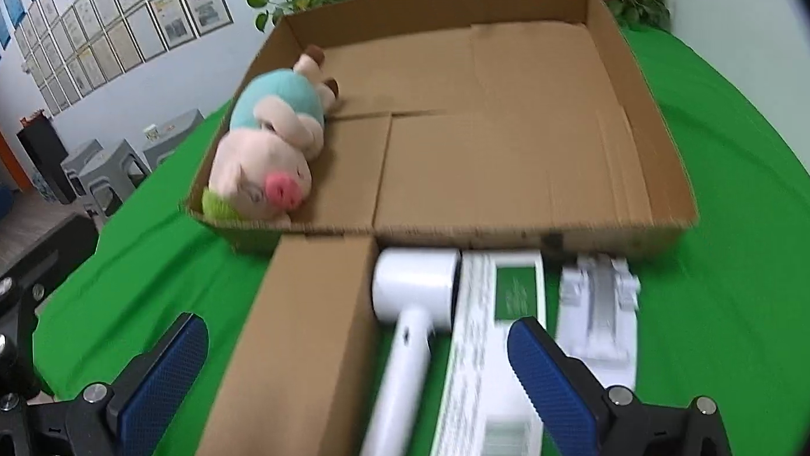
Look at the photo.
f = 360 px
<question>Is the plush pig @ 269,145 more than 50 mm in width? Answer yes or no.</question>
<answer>yes</answer>
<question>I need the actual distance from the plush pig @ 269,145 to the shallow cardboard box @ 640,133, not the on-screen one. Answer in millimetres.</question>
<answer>roughly 362 mm</answer>
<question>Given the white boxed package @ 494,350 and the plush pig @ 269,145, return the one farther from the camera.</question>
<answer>the plush pig</answer>
